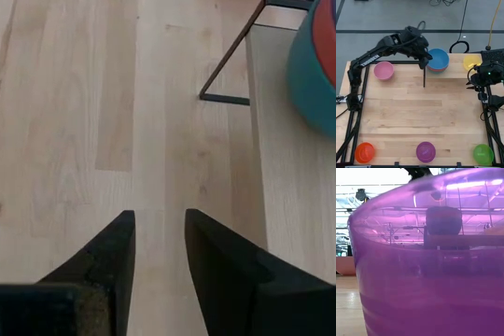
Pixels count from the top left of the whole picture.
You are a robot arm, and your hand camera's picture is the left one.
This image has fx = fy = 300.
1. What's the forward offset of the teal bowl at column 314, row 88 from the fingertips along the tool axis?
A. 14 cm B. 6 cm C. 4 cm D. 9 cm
A. 14 cm
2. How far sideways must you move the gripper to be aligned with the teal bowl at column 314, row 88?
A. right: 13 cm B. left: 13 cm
A. right: 13 cm
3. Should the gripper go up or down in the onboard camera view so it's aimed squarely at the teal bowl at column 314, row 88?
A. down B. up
B. up
